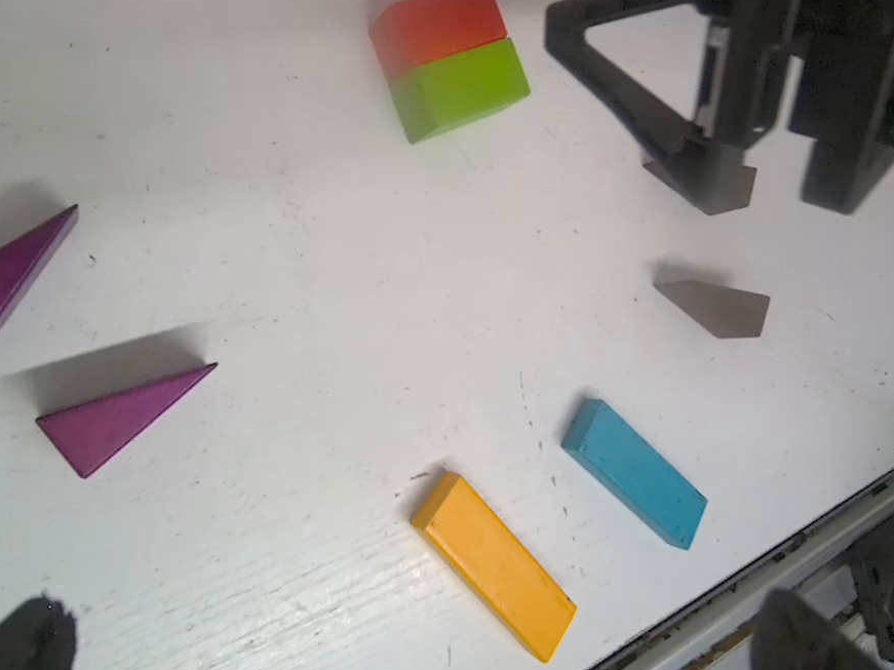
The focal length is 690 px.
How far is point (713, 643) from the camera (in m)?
0.394
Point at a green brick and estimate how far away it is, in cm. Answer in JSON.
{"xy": [462, 87], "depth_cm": 33.2}
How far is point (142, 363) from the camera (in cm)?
28.2
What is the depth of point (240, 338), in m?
0.300
